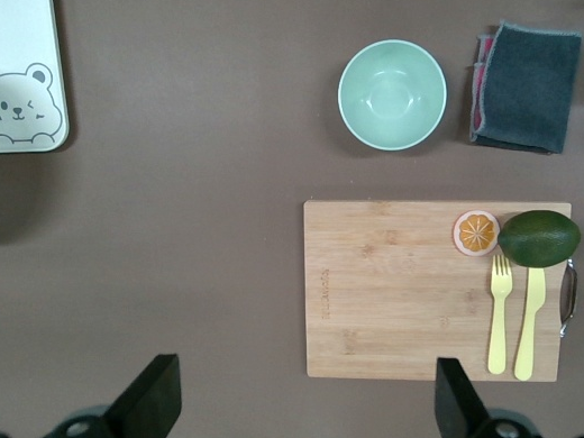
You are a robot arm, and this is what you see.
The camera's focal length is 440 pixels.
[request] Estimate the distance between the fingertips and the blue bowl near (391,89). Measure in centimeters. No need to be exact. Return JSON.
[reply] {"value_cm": 42}
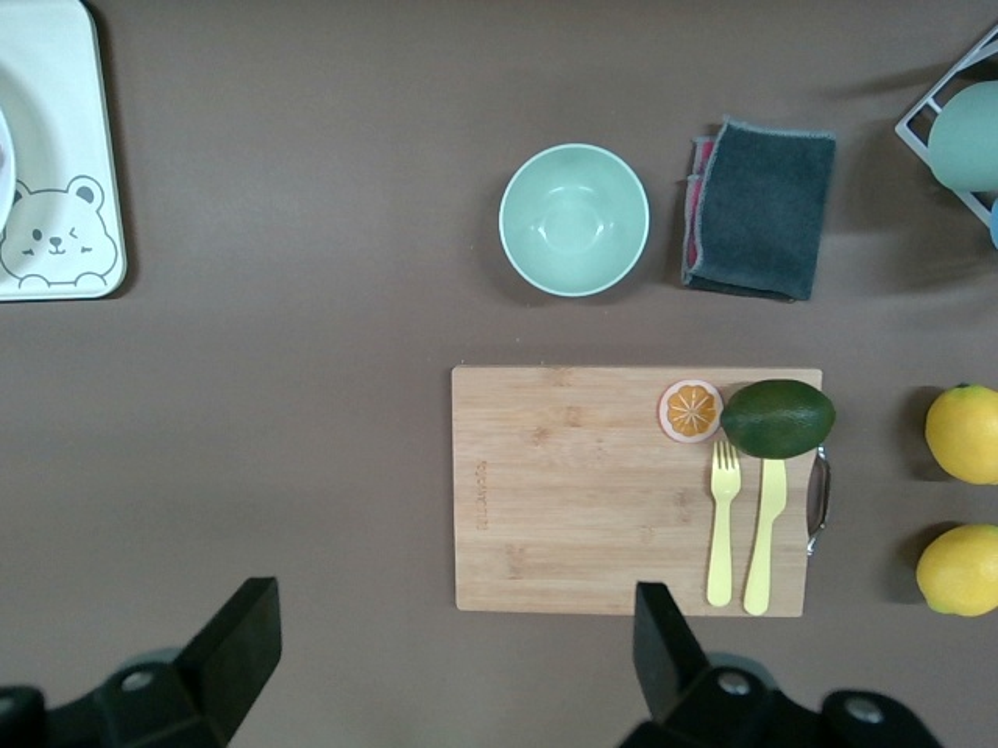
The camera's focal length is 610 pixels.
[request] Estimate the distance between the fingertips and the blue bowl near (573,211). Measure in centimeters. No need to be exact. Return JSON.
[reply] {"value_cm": 42}
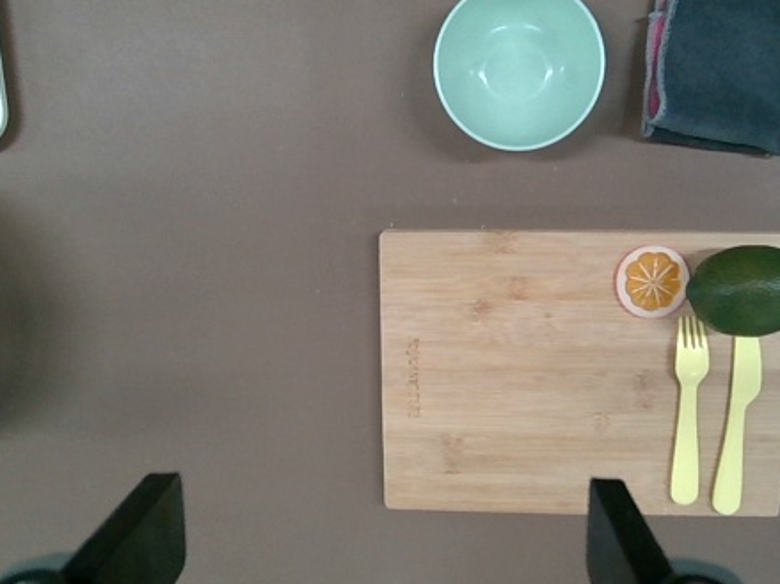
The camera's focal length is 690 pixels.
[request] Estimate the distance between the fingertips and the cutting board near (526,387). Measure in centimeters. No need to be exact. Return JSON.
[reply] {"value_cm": 41}
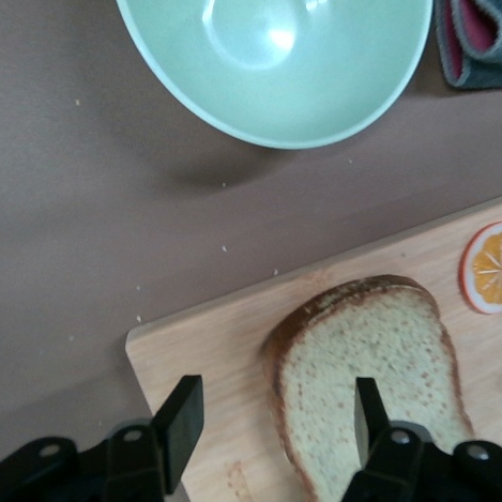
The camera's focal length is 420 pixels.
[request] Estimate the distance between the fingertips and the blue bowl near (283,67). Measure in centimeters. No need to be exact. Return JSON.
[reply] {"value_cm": 15}
